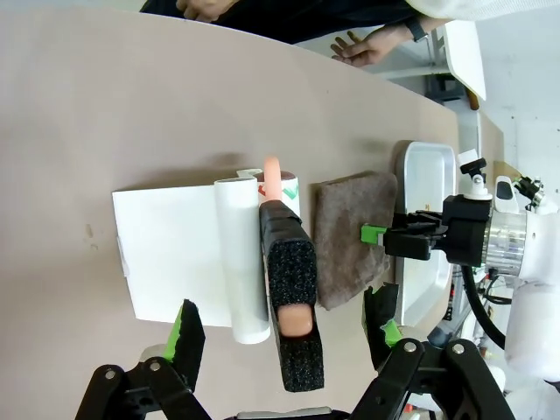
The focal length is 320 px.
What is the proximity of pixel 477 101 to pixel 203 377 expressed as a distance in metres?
3.76

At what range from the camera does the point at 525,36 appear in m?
2.02

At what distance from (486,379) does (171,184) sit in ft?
0.78

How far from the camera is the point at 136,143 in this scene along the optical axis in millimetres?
214

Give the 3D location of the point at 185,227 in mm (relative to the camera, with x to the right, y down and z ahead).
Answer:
(-66, 1, 202)

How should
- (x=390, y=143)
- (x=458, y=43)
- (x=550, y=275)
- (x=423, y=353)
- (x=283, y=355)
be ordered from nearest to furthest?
(x=423, y=353), (x=283, y=355), (x=550, y=275), (x=390, y=143), (x=458, y=43)

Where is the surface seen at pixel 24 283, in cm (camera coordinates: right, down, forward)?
(-18.1, 4.0, 16.3)

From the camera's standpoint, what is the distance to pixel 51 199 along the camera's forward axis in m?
0.17

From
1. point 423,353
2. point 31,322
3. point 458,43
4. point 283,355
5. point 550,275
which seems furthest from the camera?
point 458,43

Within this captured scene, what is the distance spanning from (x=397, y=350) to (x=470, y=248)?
11.03 inches

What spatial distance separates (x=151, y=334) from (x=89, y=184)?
0.434 feet

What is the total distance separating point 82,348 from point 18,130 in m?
0.17

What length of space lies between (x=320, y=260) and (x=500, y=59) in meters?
3.73

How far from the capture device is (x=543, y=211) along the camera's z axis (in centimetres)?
137.4

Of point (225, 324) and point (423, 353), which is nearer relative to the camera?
point (423, 353)

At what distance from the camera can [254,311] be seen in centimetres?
19.5

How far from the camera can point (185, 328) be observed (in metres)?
0.12

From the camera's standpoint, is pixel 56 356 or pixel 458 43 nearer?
pixel 56 356

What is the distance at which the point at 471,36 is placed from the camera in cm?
98.4

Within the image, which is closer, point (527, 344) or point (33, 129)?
point (33, 129)

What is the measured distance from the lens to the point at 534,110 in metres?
2.45

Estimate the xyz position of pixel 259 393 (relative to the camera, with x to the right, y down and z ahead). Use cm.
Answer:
(-3.1, 19.8, 33.7)

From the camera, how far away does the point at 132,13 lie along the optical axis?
0.19m
